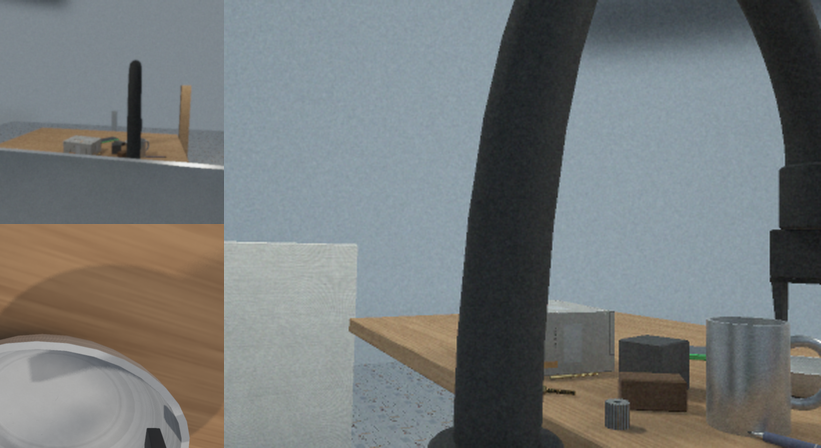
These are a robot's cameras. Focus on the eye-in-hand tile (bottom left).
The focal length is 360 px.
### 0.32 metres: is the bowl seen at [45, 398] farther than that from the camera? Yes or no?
No

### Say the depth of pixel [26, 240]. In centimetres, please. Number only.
12.2

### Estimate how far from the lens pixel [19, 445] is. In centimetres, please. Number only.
17.6

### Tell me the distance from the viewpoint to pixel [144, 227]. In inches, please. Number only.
4.8

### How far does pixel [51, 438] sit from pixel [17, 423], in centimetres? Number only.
1.9

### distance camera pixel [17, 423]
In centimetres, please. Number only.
17.0

